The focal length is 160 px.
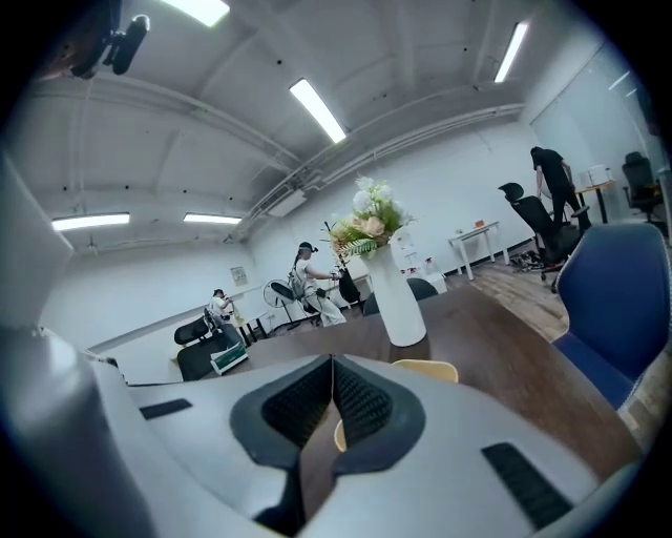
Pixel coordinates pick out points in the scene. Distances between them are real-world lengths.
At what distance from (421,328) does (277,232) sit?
4.357 m

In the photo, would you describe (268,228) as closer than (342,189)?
No

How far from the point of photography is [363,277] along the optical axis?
2541mm

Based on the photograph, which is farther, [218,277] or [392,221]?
[218,277]

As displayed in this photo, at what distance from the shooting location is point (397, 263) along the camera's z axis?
9.811 feet

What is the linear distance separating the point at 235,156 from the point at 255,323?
3.744 m

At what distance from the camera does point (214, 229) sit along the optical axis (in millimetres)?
3331

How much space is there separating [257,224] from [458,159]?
16.908ft

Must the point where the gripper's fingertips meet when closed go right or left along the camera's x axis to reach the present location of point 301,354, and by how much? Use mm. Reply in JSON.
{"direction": "left", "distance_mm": 115}

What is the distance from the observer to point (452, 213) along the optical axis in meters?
2.463

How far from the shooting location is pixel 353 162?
2.522 metres

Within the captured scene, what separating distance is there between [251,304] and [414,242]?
429.6 centimetres

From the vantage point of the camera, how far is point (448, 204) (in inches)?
96.80

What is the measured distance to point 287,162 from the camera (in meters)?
2.763

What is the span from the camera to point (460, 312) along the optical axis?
0.344m

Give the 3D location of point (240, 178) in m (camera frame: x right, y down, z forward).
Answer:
(-1.872, -1.938, 2.554)

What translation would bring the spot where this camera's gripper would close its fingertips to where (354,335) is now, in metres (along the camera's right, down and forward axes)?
(0.068, 0.146, 0.406)

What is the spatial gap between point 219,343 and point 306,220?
10.807 feet

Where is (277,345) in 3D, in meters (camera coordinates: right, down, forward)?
(-0.292, 0.344, 0.733)

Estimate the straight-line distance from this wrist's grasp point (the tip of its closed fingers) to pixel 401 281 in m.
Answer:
0.267

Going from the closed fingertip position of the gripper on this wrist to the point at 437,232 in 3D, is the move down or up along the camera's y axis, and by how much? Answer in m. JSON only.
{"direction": "up", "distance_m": 0.874}

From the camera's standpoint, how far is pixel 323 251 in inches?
143.83

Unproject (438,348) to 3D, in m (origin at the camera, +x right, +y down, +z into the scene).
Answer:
(0.206, 0.145, 0.271)

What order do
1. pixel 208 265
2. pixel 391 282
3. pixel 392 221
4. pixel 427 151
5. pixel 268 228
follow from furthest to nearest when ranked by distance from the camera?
pixel 268 228 > pixel 208 265 > pixel 427 151 > pixel 391 282 > pixel 392 221

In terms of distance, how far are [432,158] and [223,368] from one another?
13.426 ft

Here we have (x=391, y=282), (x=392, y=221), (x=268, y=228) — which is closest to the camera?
(x=392, y=221)

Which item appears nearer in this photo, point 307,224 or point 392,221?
point 392,221
